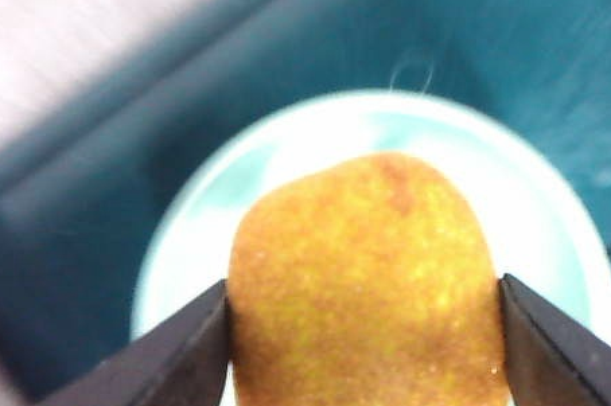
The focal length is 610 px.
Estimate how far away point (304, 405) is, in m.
0.105
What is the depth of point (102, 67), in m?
0.226
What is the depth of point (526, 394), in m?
0.104
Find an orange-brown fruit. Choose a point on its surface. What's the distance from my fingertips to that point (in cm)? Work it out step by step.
Where the fingertips would meet: pixel (373, 293), depth ≈ 12.3 cm
Orange-brown fruit: pixel (368, 347), depth ≈ 10.7 cm
Ahead = object depth - fingertip depth = 10.7 - 12.3 = -1.6 cm
Right of the fingertips ≈ -0.1 cm
Down from the fingertips ≈ 0.5 cm
Total distance = √(ahead² + right² + down²) = √((-1.6)² + (-0.1)² + 0.5²) = 1.7 cm
